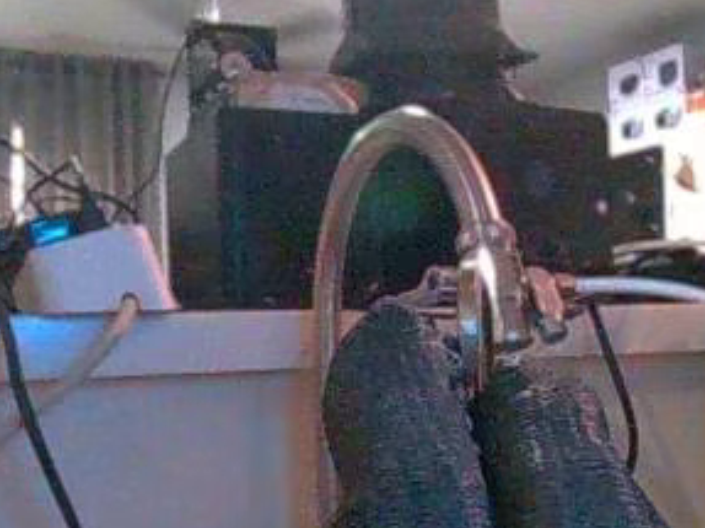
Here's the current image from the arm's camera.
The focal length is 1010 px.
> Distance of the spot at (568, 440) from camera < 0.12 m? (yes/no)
yes
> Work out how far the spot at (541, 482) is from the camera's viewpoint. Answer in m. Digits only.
0.075
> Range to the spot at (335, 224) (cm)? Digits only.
51.0
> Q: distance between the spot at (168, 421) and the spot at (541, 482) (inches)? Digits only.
19.0
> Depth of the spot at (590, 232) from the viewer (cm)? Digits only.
71.5
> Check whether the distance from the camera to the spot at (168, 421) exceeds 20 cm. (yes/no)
yes
